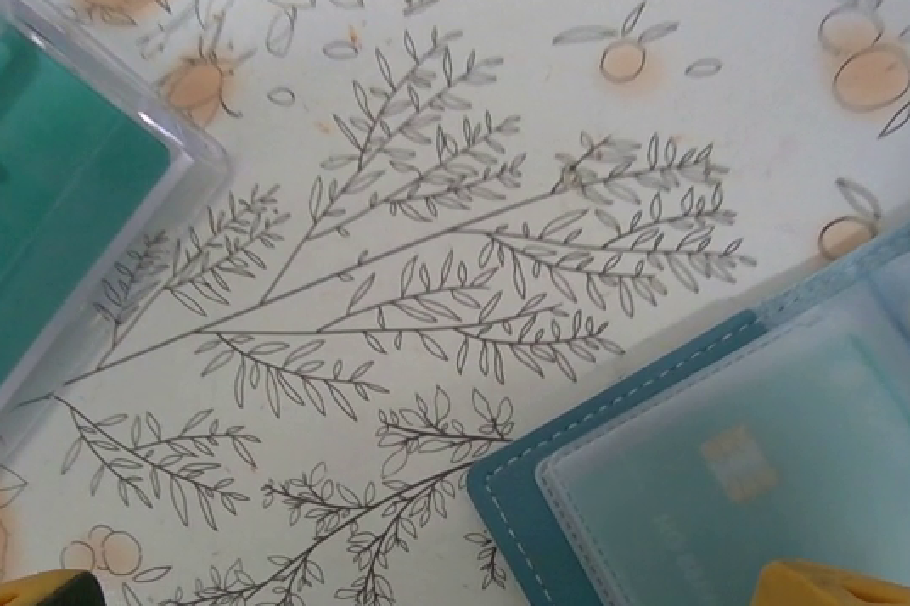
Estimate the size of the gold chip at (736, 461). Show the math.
Actual span ≈ 1.2 cm
Endpoints: (719, 433), (757, 497)
Apparent span = sqrt((757 - 719)^2 + (497 - 433)^2) = 74 px
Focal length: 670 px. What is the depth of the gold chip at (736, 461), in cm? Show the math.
Depth = focal length * actual span / apparent span = 670 * 1.2 / 74 = 10.9 cm
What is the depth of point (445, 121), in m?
0.13
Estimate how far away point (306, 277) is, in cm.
13.7
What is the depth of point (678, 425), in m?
0.11
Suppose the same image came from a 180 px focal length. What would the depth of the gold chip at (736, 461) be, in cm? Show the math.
Depth = focal length * actual span / apparent span = 180 * 1.2 / 74 = 2.9 cm
